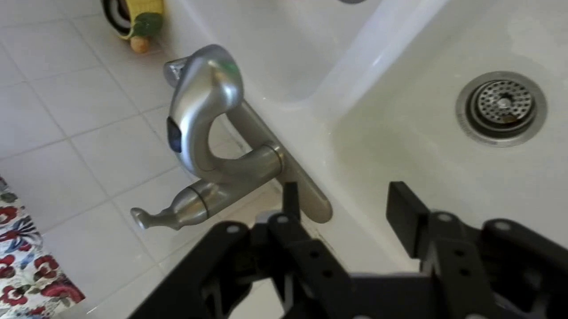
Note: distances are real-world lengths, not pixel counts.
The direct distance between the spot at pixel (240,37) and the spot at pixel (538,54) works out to 43.3 cm.
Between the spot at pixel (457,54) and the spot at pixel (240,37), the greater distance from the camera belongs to the spot at pixel (240,37).
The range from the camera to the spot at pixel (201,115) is 26.6 cm.
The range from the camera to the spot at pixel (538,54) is 41.3 cm.
